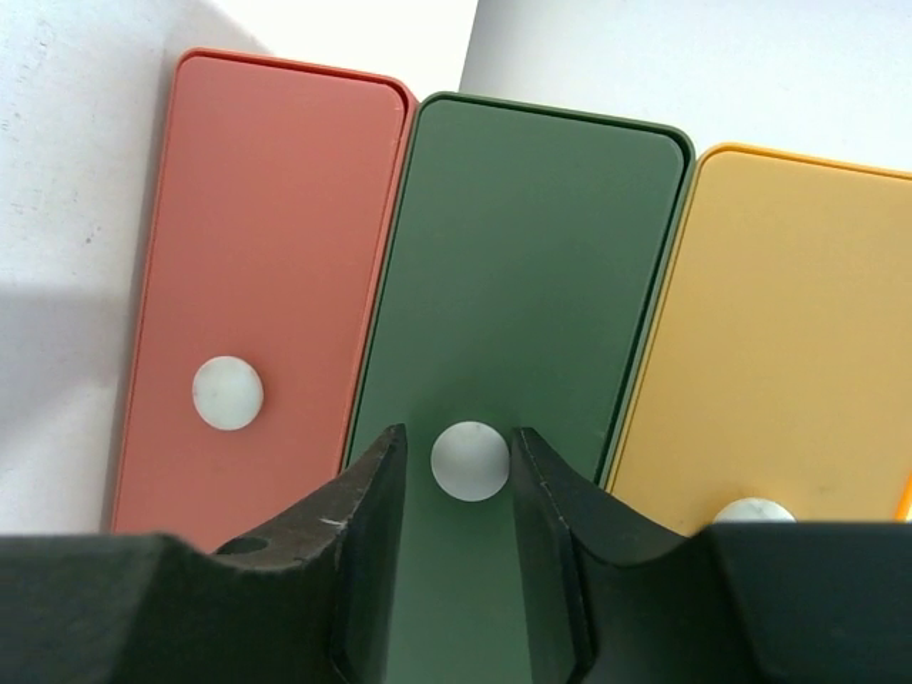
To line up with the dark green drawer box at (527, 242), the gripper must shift right.
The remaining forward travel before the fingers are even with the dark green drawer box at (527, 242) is 0.031 m.
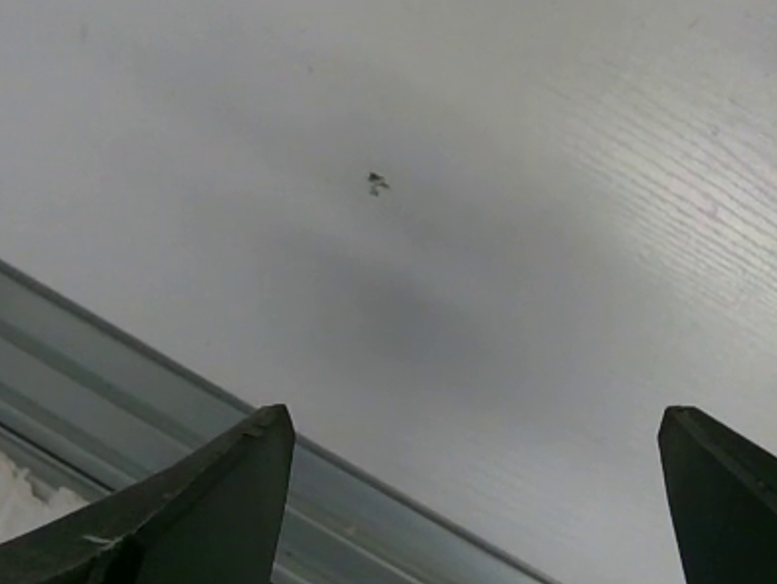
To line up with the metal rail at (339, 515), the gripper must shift left.
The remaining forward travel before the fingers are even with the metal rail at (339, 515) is 0.080 m.
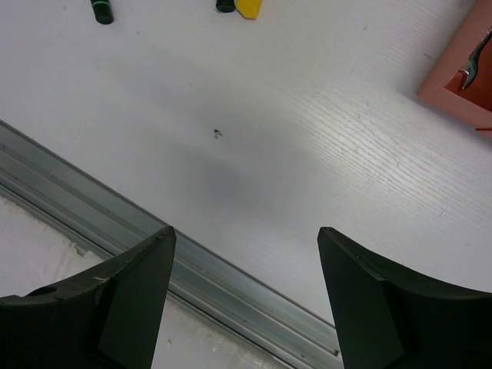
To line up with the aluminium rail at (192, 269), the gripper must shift left.
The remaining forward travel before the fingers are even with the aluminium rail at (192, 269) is 0.077 m.
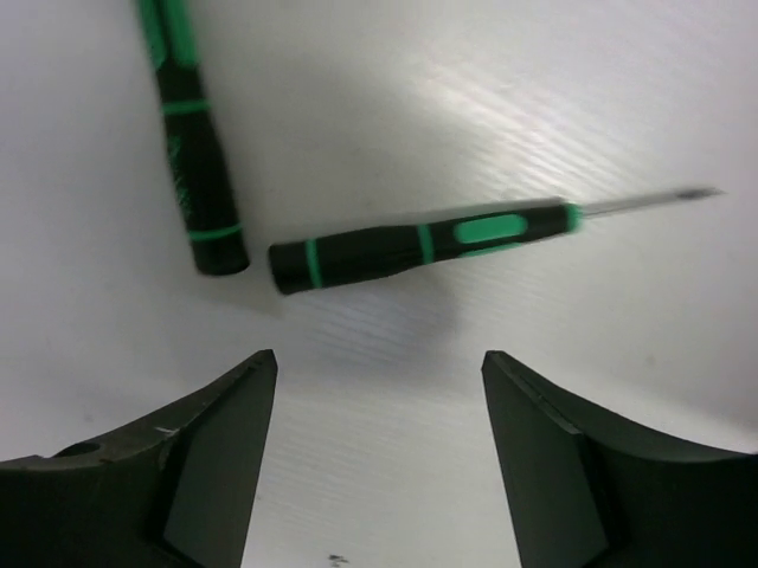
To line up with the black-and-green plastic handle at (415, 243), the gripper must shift right.
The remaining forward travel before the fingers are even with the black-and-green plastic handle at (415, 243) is 0.025 m.
